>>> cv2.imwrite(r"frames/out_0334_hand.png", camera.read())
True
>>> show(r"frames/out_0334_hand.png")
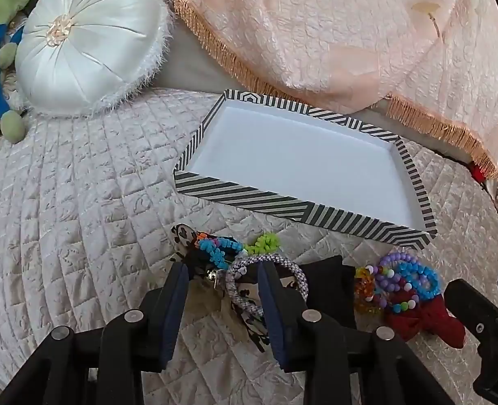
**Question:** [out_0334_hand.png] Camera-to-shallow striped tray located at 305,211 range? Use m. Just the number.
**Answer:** 0.261

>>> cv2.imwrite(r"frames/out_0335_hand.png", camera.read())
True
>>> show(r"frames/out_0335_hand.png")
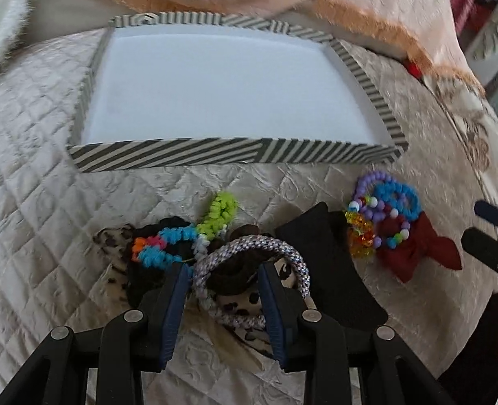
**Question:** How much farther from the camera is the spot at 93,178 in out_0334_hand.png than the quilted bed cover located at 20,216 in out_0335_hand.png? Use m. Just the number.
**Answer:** 0.142

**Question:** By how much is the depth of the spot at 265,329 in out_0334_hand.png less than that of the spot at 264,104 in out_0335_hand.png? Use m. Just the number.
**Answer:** 0.085

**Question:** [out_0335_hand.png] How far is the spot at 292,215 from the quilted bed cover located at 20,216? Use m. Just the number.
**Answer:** 0.228

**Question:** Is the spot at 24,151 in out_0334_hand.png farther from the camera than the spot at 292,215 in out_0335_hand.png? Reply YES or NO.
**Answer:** YES

